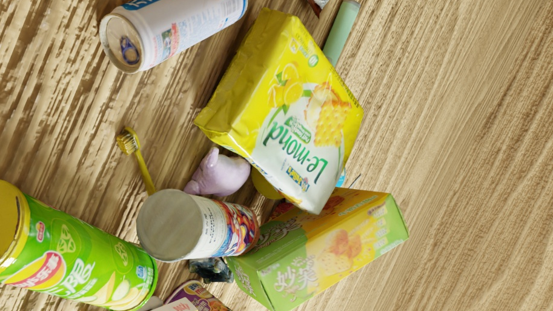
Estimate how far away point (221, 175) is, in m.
0.651
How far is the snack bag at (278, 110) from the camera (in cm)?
65.9
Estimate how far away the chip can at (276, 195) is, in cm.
84.3
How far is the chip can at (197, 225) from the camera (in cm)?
63.4
